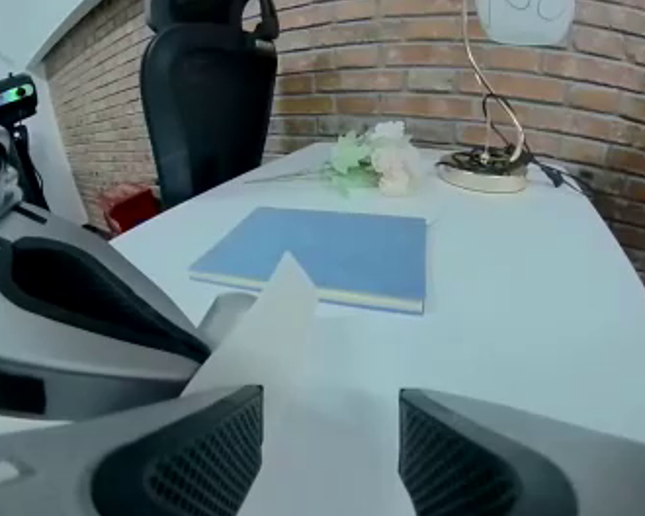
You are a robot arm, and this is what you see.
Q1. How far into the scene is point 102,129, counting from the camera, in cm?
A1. 135.9 cm

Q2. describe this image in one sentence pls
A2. A robot gripper's view over a white table with a flat blue book-like object, pale flowers and a metallic stand, with a black chair and a brick wall behind.

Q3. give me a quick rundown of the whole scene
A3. A white table holds a blue book-like item, some pale artificial-looking flowers and a stand with a round metallic base and a dark cable. A black chair is behind the table on the left, with a brick wall in the background. Grey and black gripper jaws are in the foreground, with another grey and black robot part at the left.

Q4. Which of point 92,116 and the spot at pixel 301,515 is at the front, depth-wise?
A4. the spot at pixel 301,515

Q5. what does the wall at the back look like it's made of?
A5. Brick

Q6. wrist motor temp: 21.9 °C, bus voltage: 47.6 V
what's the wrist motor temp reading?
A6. 21.9 °C

